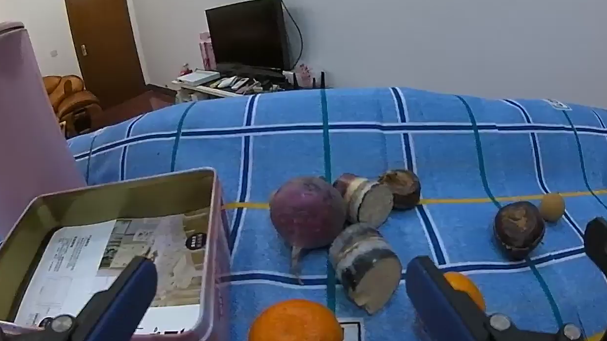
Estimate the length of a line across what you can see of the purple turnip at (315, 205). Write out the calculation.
True span ~ 4.8 cm
Edge pixels: (281, 235), (335, 189)
Span in pixels = sqrt((335 - 281)**2 + (235 - 189)**2) = 71 px
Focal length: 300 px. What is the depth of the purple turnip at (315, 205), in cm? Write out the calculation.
Distance = focal length * true span / span in pixels = 300 * 4.8 / 71 = 20.3 cm
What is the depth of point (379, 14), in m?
1.23
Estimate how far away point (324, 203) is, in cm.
19.4
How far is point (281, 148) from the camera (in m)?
0.29
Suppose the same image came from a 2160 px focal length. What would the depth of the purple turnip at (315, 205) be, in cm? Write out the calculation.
Distance = focal length * true span / span in pixels = 2160 * 4.8 / 71 = 146.0 cm
